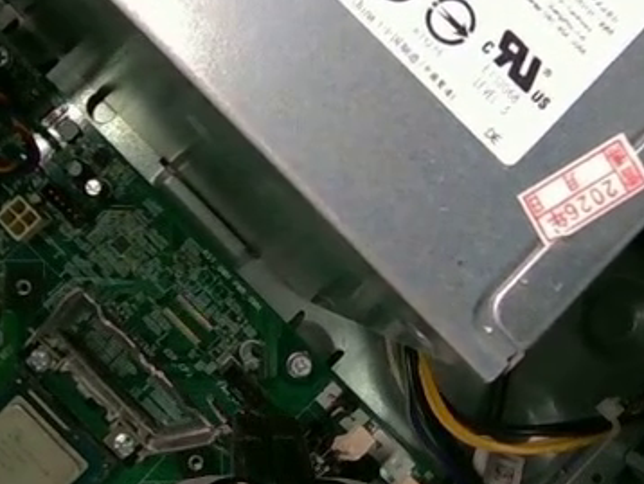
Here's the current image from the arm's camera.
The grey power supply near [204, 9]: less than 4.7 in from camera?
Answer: Yes
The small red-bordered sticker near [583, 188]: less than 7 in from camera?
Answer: Yes
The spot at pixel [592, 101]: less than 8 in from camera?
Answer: Yes
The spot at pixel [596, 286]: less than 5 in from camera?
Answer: No
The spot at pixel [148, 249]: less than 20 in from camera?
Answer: Yes
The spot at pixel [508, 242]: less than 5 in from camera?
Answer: Yes
